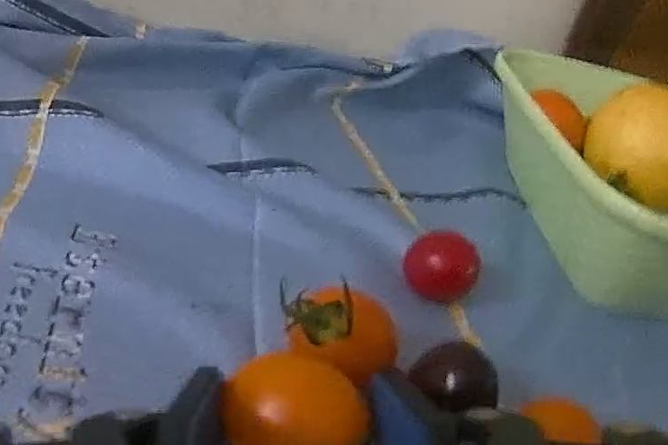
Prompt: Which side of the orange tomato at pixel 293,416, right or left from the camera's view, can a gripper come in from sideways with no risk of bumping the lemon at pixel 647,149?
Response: left

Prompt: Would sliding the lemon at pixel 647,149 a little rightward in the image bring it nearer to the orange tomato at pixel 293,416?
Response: no

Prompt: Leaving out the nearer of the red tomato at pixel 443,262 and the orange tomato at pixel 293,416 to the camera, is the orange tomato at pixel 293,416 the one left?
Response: no

